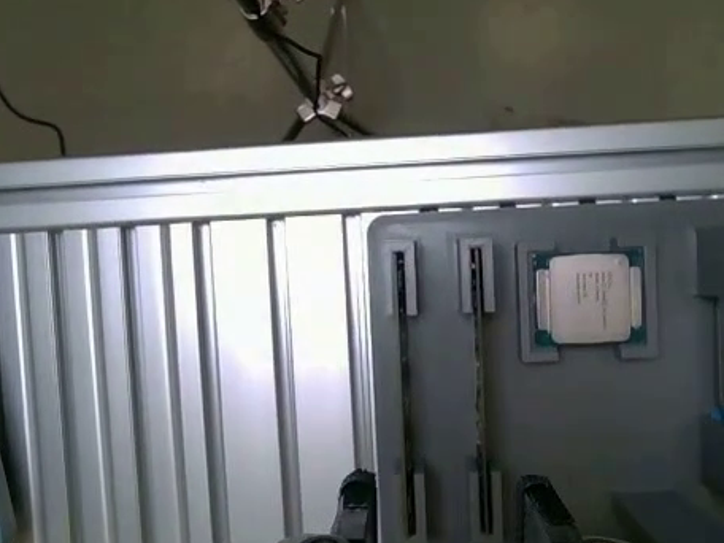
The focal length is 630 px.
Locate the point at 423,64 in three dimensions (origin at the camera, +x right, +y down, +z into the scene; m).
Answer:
(0.114, -0.384, 1.178)

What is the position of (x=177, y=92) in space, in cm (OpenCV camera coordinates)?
(-35.7, -34.5, 124.0)

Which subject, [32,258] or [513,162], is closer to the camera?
[513,162]

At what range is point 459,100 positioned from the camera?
1.171m

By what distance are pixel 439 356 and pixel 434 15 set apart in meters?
1.020

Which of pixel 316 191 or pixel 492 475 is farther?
pixel 316 191

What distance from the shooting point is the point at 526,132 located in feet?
1.023

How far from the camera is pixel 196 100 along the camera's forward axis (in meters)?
1.236

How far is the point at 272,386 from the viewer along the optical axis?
1.058 feet

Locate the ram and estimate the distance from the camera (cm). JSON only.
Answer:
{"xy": [478, 377], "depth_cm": 29.9}

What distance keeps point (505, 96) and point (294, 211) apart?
0.943m

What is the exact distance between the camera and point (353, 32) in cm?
118.9

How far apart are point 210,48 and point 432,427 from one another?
1.111m

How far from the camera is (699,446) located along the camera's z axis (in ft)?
0.971

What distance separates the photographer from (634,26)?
1.151m

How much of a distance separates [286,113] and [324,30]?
0.167 meters

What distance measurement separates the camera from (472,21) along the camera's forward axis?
117.4 cm

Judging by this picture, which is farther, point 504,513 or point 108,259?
point 108,259
